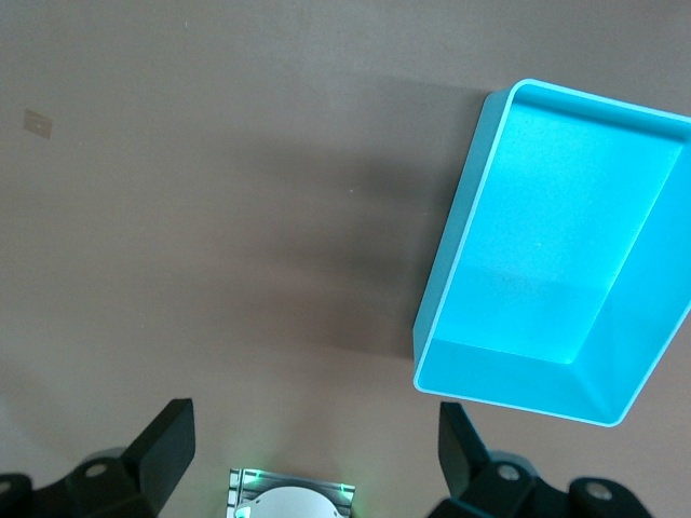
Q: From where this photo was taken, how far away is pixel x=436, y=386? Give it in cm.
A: 45.5 cm.
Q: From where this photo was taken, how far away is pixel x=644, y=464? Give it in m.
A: 0.613 m.
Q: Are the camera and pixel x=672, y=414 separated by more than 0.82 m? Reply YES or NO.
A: NO.
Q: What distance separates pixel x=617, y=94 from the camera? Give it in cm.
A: 42.5 cm.
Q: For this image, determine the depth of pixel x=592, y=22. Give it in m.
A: 0.402 m.
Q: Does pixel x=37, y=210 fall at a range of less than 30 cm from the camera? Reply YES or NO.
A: NO.
